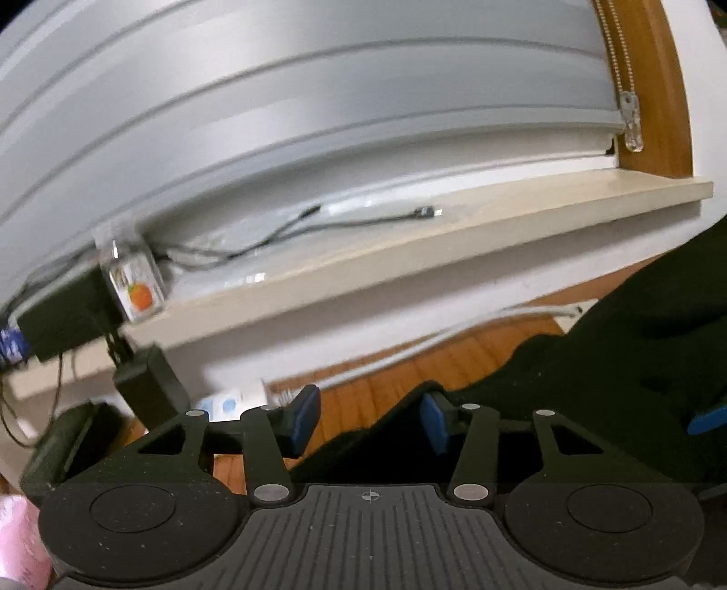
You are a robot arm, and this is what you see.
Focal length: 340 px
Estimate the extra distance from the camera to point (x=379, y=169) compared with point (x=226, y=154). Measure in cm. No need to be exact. Around 6 centimetres.
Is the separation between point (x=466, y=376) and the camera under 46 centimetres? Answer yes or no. Yes.
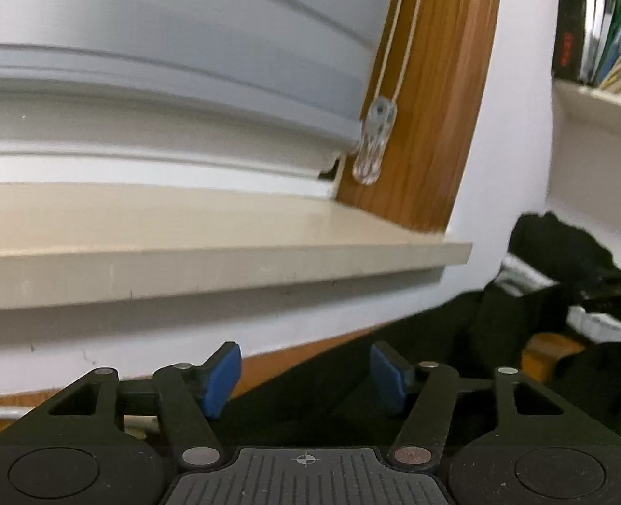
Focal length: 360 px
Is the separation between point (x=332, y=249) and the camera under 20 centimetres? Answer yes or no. No.
